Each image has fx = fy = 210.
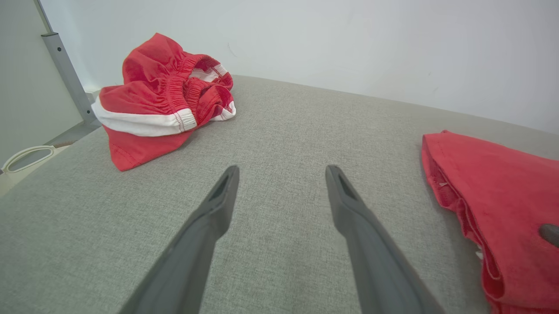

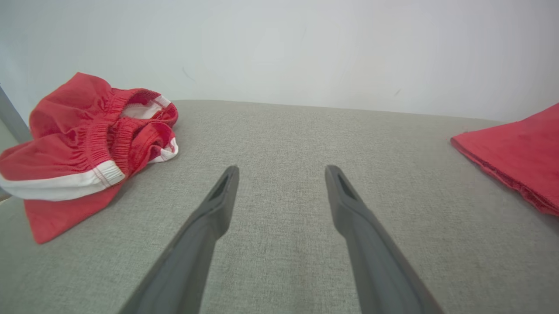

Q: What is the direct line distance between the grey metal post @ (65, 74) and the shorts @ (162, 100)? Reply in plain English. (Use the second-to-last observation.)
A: Going straight from the grey metal post @ (65, 74) to the shorts @ (162, 100) covers 719 millimeters.
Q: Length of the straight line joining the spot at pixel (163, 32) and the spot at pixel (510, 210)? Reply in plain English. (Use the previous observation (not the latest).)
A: The spot at pixel (163, 32) and the spot at pixel (510, 210) sit about 828 millimeters from each other.
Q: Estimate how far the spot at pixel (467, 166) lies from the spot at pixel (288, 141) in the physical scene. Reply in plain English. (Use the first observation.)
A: Measured in 3D, the distance from the spot at pixel (288, 141) to the spot at pixel (467, 166) is 198 millimeters.
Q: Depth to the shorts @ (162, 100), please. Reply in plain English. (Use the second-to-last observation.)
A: The distance from the camera to the shorts @ (162, 100) comes out to 230 millimeters.
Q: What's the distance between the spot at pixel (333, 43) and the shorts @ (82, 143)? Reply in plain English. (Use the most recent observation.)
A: The 3D distance between the spot at pixel (333, 43) and the shorts @ (82, 143) comes to 525 millimeters.
